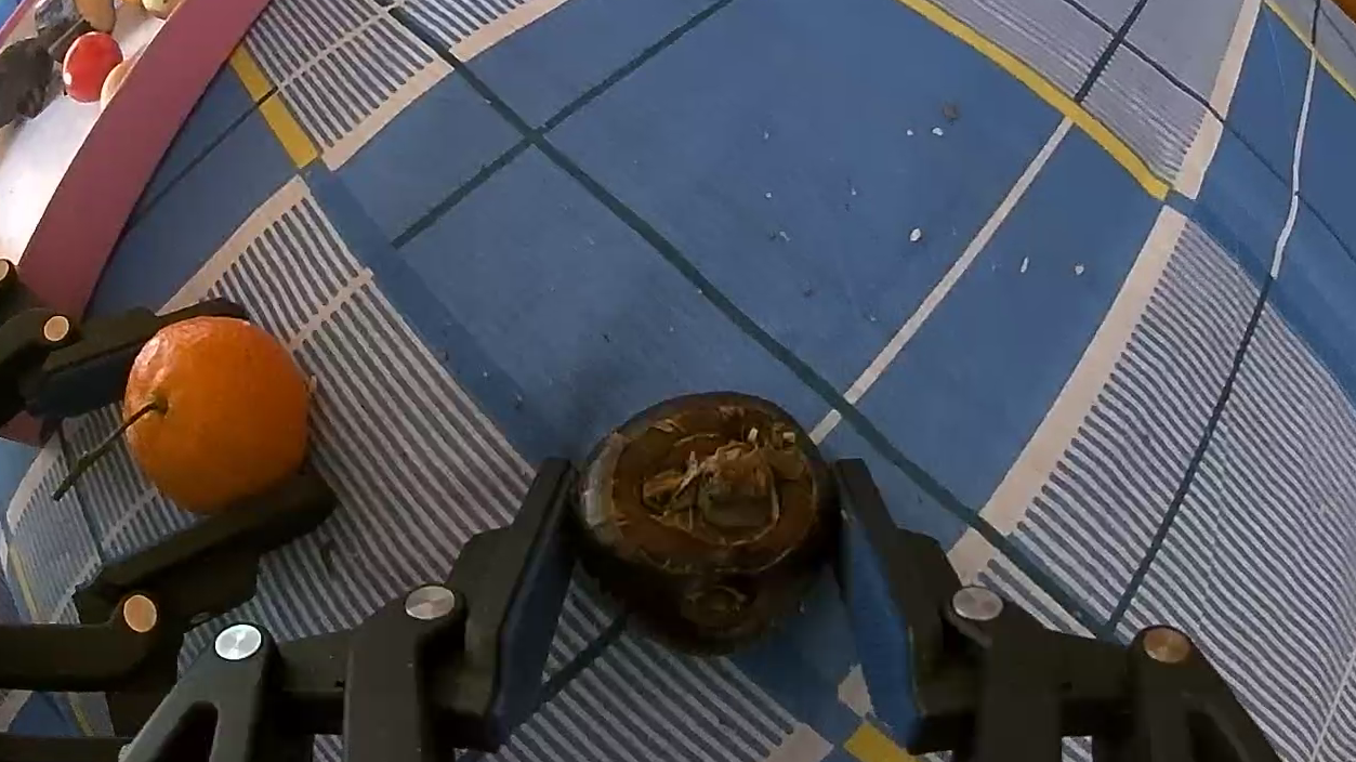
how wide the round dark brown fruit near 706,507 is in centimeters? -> 4.2
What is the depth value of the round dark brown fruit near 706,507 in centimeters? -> 10.1
